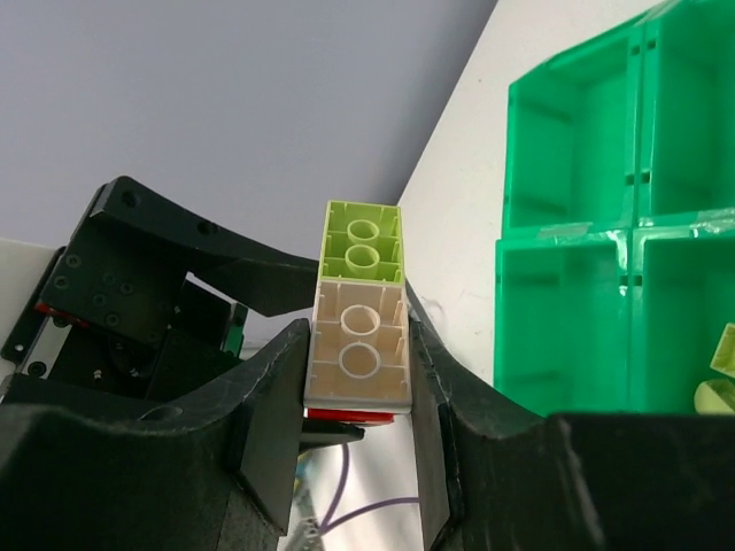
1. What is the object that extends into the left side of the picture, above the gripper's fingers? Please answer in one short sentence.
It is a black mechanical device with visible screws, which appears to be part of a robot.
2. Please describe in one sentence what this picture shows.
The picture shows a black gripper holding joined toy building bricks above a white surface, with green plastic bins to the right and black mechanical equipment to the left.
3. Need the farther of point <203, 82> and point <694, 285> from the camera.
point <203, 82>
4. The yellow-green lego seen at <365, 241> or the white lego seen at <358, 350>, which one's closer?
the white lego
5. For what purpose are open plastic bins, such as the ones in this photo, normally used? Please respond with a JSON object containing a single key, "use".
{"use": "storing and sorting small items"}
